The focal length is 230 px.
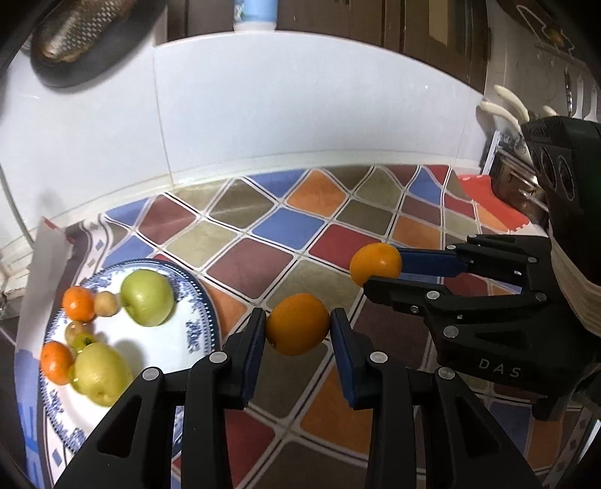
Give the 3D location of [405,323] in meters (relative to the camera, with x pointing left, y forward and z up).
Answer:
(-0.096, 0.182, -0.060)

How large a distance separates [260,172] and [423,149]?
1.087 feet

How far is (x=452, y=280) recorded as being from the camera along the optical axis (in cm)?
21.9

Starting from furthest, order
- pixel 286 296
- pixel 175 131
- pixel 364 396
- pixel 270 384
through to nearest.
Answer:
pixel 175 131, pixel 286 296, pixel 270 384, pixel 364 396

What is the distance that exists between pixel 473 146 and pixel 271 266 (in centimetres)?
58.4

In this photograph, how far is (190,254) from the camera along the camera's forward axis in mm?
241

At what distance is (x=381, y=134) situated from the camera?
336mm

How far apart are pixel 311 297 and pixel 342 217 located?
0.20 metres

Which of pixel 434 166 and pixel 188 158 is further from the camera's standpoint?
pixel 434 166

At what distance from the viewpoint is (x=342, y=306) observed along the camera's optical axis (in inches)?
7.75

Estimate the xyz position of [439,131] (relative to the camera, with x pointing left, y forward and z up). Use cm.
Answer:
(-29.1, 35.9, 25.6)

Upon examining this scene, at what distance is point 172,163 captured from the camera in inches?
10.40

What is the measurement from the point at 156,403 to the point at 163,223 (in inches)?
10.94

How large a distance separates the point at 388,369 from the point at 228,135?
30.8 centimetres

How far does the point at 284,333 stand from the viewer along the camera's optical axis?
0.11m

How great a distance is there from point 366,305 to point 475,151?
561 mm

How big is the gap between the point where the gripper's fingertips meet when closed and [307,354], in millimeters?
53

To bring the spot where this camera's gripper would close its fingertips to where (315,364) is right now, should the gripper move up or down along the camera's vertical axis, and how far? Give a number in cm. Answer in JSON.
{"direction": "down", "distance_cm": 4.6}

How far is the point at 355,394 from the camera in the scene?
67mm

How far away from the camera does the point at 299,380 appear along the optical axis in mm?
148

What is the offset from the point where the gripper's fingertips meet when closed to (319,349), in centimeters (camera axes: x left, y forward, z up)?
(-1.7, 3.6, -3.7)

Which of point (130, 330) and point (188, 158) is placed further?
point (188, 158)

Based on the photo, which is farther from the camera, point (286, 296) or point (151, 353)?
point (286, 296)

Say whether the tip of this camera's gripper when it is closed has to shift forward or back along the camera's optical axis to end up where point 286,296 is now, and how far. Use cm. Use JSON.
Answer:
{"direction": "forward", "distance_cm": 7.4}

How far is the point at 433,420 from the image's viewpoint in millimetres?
53

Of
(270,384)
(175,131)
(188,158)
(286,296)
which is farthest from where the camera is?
(188,158)

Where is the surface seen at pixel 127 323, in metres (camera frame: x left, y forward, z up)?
(0.159, 0.166, -0.063)
